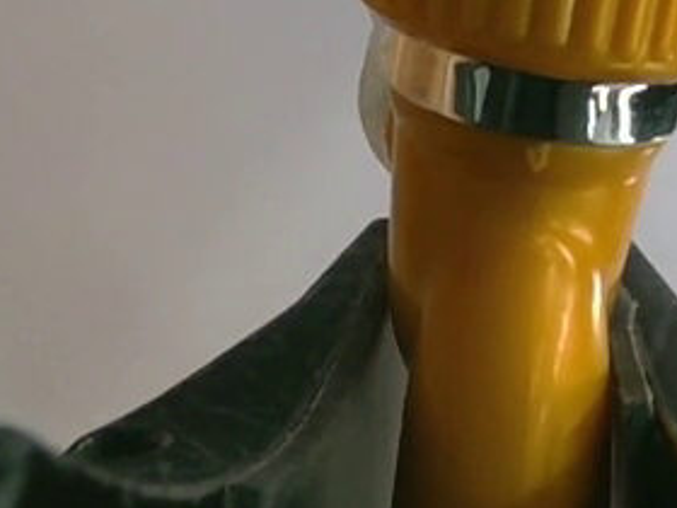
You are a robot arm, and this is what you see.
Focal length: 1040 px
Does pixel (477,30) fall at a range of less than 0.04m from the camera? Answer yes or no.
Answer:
no
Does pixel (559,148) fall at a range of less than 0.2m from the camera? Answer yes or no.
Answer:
yes
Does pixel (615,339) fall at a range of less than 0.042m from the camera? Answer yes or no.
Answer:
no
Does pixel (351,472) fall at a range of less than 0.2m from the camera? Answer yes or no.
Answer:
yes
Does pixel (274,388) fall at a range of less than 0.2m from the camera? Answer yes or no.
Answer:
yes
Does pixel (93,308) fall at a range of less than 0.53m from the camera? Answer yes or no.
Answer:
no
